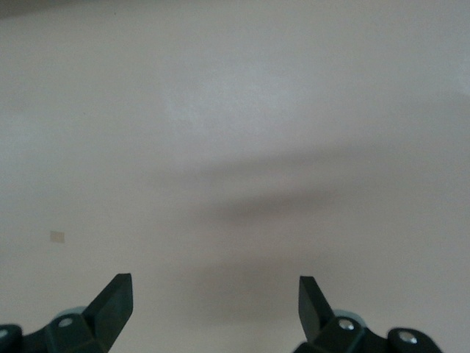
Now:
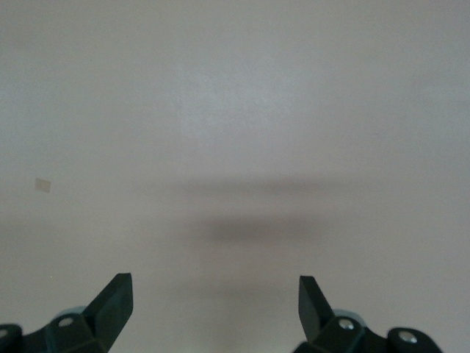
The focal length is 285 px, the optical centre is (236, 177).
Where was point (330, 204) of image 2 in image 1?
[336, 221]
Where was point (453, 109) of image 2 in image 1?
[449, 111]
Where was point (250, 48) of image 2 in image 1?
[236, 79]
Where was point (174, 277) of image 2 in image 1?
[193, 308]
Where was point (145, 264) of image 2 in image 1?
[164, 299]
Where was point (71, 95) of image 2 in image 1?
[71, 150]
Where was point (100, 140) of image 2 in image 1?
[105, 187]
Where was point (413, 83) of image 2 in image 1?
[404, 90]
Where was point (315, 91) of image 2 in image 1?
[306, 113]
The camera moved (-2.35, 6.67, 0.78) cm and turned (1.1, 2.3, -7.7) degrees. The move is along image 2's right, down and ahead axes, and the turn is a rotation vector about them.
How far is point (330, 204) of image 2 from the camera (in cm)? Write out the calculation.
In image 1: (336, 221)
Lens distortion: small
With the camera's turn undone = (336, 221) rotated by (-1.1, -2.3, 7.7) degrees = (317, 238)
Disparity in y = 238 - 204 = 34 px
Pixels from centre = 238 - 177 = 61 px
Depth = (focal length * move down - pixels from centre * move ahead) / disparity = (285 * 6.67 - 61 * 0.78) / 34 = (1900.95 - 47.58) / 34 = 1853.37 / 34 = 54.5 cm
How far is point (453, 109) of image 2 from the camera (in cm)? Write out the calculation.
In image 1: (449, 111)
Lens distortion: small
With the camera's turn undone = (449, 111) rotated by (-1.1, -2.3, 7.7) degrees = (437, 146)
Disparity in y = 146 - 109 = 37 px
Pixels from centre = 146 - 177 = -31 px
Depth = (focal length * move down - pixels from centre * move ahead) / disparity = (285 * 6.67 - (-31) * 0.78) / 37 = (1900.95 - (-24.18)) / 37 = 1925.13 / 37 = 52.0 cm
